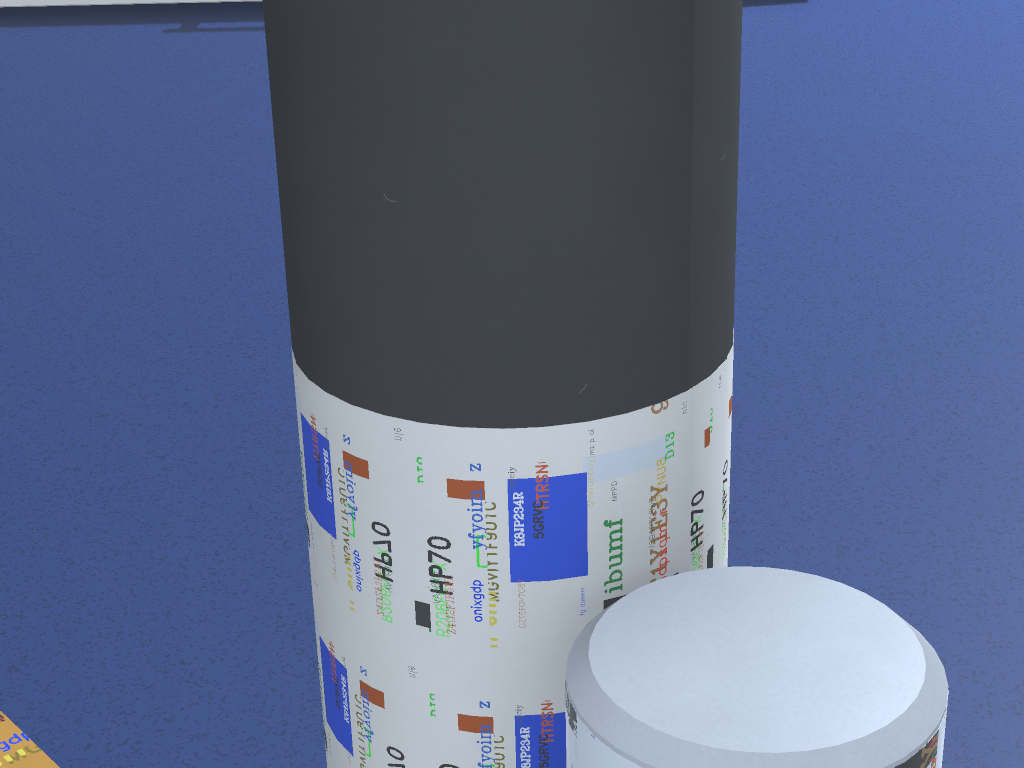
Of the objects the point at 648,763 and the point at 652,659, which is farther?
the point at 652,659

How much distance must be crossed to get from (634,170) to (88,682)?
29.1cm

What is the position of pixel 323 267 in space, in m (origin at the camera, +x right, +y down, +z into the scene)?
(-0.034, -0.021, 0.323)

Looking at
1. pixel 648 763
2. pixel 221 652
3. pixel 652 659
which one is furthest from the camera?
pixel 221 652

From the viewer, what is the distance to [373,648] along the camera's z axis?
13.80 inches

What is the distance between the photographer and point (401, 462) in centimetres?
32.7

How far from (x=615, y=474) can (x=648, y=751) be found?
5.7 centimetres

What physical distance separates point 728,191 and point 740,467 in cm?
31.8

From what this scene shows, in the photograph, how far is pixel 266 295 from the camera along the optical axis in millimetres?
798

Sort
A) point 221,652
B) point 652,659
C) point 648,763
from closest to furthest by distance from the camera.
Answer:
point 648,763, point 652,659, point 221,652

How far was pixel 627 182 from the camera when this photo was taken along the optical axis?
305 mm

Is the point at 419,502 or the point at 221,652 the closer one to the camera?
the point at 419,502

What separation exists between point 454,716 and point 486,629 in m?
0.022

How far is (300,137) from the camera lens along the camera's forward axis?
0.316 metres

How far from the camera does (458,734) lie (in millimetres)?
349

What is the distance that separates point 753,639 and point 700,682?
17mm

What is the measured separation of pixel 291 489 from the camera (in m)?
0.630

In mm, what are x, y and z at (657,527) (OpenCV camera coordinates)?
(27, 27, 337)

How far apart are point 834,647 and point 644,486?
0.151 ft

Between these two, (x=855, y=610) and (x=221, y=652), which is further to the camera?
(x=221, y=652)

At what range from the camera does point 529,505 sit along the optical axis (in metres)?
0.325

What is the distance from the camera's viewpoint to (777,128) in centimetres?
100.7

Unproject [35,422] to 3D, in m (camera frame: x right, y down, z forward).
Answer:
(-0.182, 0.015, 0.685)
